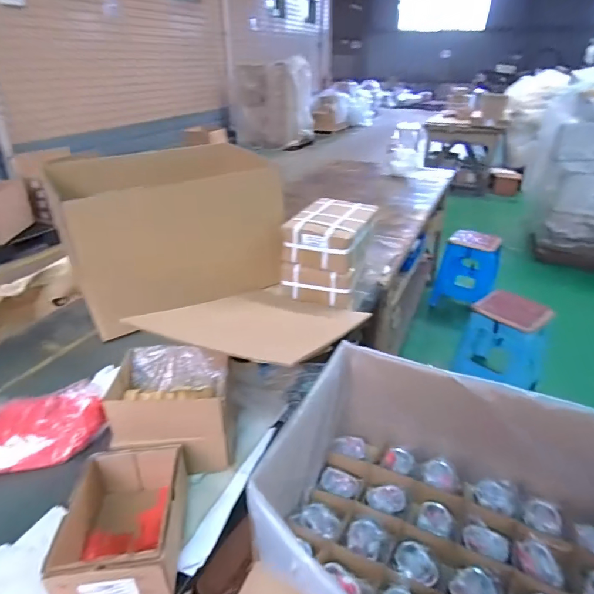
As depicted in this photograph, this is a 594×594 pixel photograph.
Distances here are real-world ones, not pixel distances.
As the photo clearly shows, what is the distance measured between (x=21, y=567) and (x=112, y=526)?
129 millimetres

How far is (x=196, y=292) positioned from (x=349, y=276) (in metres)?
0.46

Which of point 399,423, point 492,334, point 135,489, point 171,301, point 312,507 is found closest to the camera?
point 135,489

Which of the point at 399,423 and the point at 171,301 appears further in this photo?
the point at 171,301

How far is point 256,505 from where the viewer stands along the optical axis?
1.891ft

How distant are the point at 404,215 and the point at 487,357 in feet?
2.60

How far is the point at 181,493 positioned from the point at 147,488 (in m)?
0.09

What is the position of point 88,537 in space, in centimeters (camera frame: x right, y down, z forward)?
(-31.5, 36.4, 61.7)

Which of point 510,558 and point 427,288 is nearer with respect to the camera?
point 510,558

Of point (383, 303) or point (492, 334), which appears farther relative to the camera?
point (492, 334)

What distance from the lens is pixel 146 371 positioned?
74.9 cm

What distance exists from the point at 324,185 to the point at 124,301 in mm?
1759

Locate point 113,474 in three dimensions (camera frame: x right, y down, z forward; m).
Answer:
(-0.303, 0.293, 0.675)

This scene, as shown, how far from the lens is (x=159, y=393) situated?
0.72 meters

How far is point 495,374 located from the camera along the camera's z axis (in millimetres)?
1944

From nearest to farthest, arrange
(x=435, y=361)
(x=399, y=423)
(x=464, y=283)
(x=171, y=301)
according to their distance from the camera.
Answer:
(x=399, y=423) < (x=171, y=301) < (x=435, y=361) < (x=464, y=283)

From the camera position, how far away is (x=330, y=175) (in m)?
2.56

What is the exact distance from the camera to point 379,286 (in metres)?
1.34

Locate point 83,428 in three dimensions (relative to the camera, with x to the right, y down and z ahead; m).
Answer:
(-0.412, 0.254, 0.790)

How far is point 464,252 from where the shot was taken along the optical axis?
2.44 meters

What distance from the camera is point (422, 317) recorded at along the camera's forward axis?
2344 mm

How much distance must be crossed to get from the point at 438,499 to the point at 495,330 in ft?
3.95

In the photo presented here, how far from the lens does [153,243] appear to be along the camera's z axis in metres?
1.13
